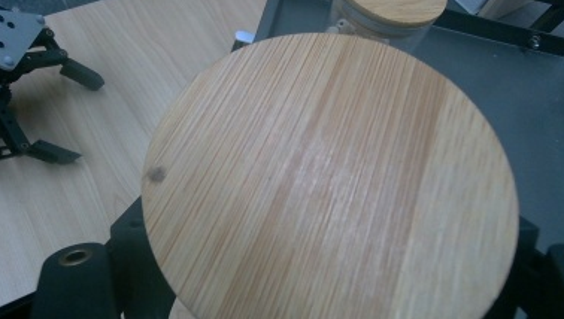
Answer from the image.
depth from camera for the lid located at (327, 187)
(in metres) Roughly is fine.
0.07 m

What's the straight distance from the jar located at (390, 8) over to the spot at pixel (47, 288), in metres? Roughly is fine.
0.18 m

How far from the lid located at (327, 187) is the spot at pixel (278, 191), in metres? Roughly is fine.
0.01 m

Which is farther from the spot the photo was taken from, the jar located at (390, 8) or the spot at pixel (366, 267)?
the jar located at (390, 8)

Is the spot at pixel (500, 231) less than 0.03 m away from where the picture was taken?
nope

